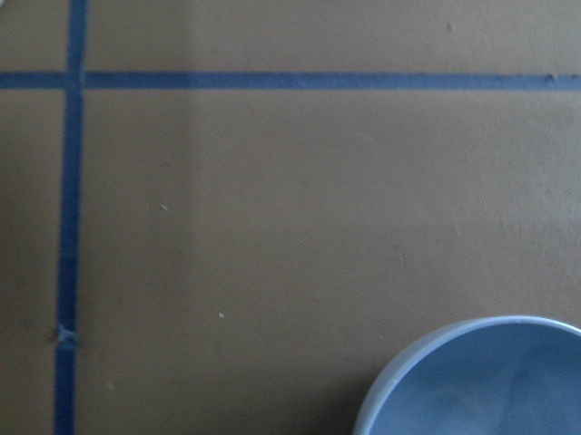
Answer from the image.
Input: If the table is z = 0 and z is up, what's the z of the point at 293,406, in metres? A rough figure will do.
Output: 0.00 m
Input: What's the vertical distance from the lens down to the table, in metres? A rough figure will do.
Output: 0.21 m
